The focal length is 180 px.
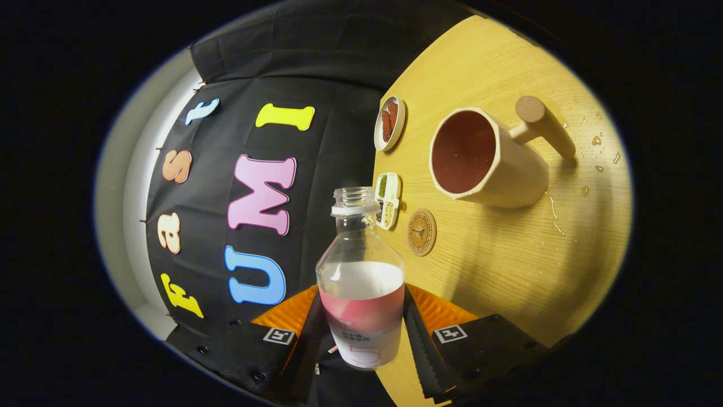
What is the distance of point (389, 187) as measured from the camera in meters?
0.516

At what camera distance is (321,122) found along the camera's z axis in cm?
75.2

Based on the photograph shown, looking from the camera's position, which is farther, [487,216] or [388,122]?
[388,122]

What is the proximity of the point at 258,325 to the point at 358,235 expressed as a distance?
8.6cm

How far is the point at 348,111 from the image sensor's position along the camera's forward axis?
0.792 metres

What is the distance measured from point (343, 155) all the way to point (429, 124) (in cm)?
46.6

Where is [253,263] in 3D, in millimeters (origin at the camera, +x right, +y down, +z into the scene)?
(-461, 247, 631)

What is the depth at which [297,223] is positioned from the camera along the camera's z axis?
0.691m

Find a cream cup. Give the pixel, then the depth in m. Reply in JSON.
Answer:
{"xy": [486, 161], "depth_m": 0.180}

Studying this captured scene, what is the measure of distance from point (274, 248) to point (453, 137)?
0.723m

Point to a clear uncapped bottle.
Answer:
(361, 271)

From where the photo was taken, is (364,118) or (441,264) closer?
(441,264)

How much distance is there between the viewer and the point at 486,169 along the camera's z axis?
0.185 m

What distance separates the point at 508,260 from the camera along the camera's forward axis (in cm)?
16.1

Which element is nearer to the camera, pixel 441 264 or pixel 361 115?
pixel 441 264

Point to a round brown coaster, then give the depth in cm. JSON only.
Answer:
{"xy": [422, 232], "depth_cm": 34.3}

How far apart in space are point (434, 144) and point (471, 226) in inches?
5.59

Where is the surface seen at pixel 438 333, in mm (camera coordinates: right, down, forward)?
(34, 67, 64)

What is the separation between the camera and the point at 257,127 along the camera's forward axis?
0.671m

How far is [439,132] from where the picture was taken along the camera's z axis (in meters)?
0.164

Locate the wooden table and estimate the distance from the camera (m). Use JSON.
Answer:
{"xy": [508, 271], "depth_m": 0.156}
